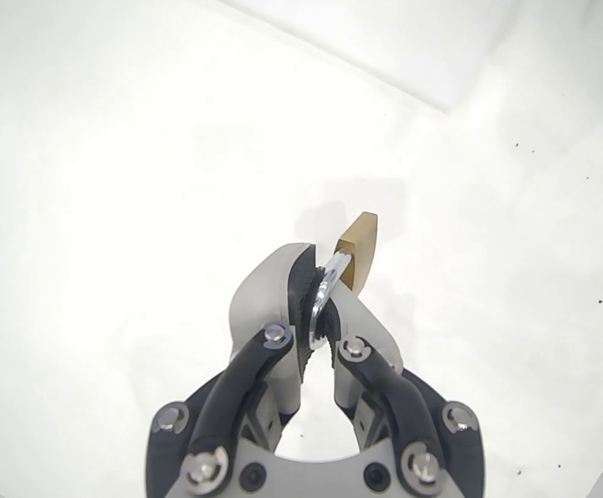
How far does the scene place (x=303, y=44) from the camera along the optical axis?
182 mm

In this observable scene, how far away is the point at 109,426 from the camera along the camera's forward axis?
229 mm

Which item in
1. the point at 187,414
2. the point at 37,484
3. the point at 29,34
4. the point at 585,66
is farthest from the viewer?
the point at 37,484

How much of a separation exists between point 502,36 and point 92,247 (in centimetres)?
29.8

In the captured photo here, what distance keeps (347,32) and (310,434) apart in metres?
0.271

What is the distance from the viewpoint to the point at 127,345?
0.717 feet

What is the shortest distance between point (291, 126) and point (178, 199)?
3.42 inches

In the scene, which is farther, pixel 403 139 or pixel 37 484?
pixel 37 484

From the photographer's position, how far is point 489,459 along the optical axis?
19.9 cm

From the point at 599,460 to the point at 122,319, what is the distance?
1.284 ft

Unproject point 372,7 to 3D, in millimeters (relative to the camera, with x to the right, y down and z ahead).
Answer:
(41, -140, 173)

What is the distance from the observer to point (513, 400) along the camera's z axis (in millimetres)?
193

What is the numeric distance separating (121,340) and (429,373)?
0.747 feet

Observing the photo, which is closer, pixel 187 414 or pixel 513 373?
pixel 187 414

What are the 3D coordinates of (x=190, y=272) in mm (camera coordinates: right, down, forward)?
(-76, 16, 206)

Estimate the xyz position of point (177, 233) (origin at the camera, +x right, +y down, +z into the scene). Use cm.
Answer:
(-8.3, -1.0, 20.4)

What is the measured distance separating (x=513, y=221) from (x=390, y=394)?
16.9cm

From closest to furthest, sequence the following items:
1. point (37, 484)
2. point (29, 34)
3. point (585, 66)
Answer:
1. point (585, 66)
2. point (29, 34)
3. point (37, 484)

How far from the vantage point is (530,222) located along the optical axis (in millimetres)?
179

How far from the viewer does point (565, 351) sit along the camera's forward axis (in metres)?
0.185

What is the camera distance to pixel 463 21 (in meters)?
0.169

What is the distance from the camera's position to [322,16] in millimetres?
178
